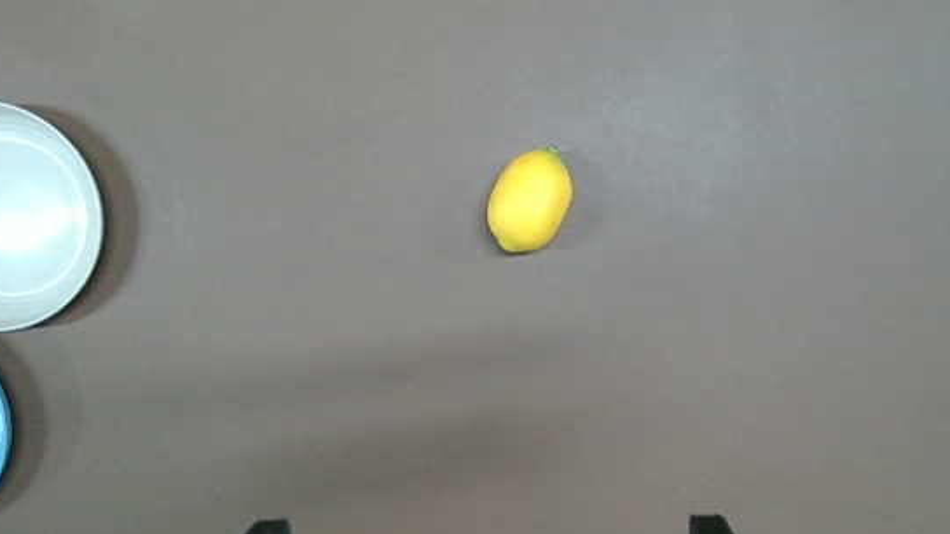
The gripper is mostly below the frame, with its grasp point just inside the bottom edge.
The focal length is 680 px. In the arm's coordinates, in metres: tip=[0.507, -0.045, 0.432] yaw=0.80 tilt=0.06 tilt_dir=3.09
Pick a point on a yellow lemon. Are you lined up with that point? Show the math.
Yellow lemon: at (530, 198)
Spot straight below the gripper: (540, 313)
Gap right in the image ≈ -0.005 m
Gap up in the image ≈ 0.098 m
Image right, in the arm's axes = (cos(yaw), sin(yaw)) = (cos(0.80), sin(0.80)) = (0.697, 0.717)
Image up, in the arm's axes = (-sin(yaw), cos(yaw)) = (-0.717, 0.697)
Move = gap right × image right + gap up × image up = -0.005 × (0.697, 0.717) + 0.098 × (-0.717, 0.697) = (-0.074, 0.065) m
New position = tip + move = (0.507, -0.045) + (-0.074, 0.065) = (0.433, 0.020) m
Distance to move = √((-0.074)² + 0.065²) = 0.098 m
Lined up (within 0.02 m)? 0.098 ≥ 0.02, so no
